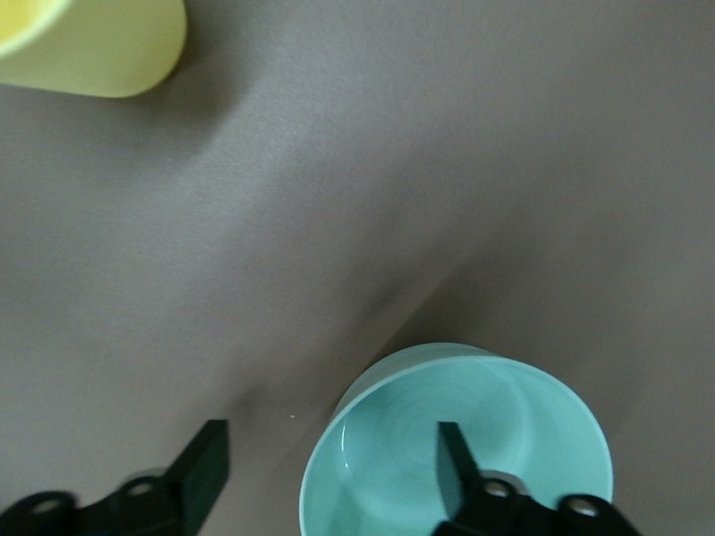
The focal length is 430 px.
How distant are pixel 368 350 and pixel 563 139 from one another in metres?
0.119

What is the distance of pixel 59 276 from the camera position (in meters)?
0.173

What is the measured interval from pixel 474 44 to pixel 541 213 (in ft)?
0.238

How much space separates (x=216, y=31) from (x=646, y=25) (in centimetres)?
16.5

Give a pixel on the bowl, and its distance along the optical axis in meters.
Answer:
(491,413), 0.195 meters

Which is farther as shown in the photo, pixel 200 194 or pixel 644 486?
pixel 644 486

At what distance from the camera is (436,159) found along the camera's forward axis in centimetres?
17.3

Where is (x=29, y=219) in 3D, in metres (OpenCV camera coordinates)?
(-0.130, -0.021, 0.168)

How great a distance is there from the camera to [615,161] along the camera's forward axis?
7.01 inches

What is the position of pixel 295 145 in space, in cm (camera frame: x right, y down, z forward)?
(-2.6, -5.0, 16.9)

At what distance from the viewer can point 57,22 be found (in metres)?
0.082

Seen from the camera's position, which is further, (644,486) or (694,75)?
(644,486)

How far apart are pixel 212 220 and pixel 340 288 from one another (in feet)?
0.191

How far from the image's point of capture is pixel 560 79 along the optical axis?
0.558 feet

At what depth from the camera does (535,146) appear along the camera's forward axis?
0.573 ft

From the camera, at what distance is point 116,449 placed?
0.624ft

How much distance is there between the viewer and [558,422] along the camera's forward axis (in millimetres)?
178
